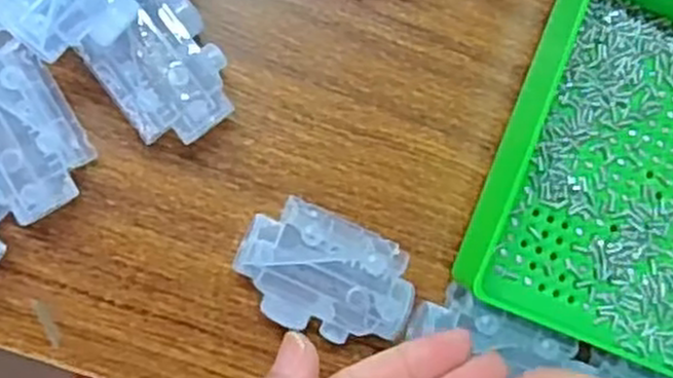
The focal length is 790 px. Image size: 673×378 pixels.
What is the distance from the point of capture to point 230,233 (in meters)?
0.328

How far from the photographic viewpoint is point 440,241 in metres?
0.344

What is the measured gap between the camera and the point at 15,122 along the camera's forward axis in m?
0.284

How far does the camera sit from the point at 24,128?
0.285 metres

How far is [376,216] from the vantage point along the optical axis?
0.339 meters

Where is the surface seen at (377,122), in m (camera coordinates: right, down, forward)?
(0.017, -0.029, 0.338)

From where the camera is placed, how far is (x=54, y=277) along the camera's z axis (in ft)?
1.035

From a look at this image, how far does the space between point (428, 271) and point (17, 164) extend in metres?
0.172

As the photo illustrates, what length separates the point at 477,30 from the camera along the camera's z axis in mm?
344

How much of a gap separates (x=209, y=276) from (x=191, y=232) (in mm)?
19

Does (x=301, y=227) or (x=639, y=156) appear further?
(x=639, y=156)

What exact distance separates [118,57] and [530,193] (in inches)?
7.04

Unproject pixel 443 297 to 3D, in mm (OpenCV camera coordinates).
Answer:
(45, 45, 341)

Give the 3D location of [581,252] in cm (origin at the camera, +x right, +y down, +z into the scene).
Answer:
(10.4, 2.6, 34.3)

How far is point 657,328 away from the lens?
1.143 feet

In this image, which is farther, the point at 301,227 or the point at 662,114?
the point at 662,114

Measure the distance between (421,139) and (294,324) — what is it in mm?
95

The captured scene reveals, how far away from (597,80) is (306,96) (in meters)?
0.126

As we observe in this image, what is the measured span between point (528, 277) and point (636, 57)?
0.107m

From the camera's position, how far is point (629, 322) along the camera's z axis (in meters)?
0.347
